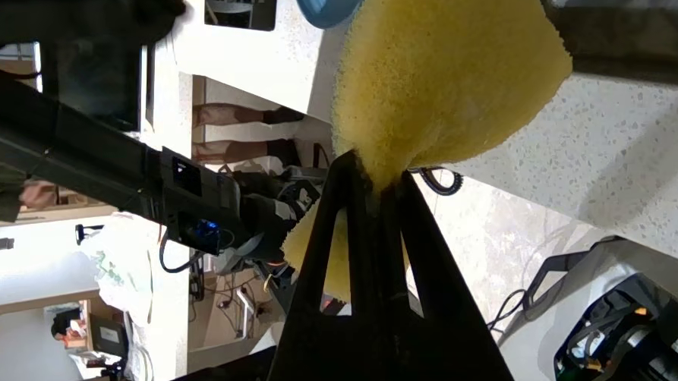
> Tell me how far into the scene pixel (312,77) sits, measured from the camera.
65.2 cm
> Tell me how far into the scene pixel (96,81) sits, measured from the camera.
127.9 cm
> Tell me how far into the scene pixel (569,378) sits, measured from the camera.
103.7 cm
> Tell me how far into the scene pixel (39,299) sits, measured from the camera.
324.0 cm
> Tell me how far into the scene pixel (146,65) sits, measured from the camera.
131.8 cm
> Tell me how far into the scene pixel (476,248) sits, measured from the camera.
151.9 cm
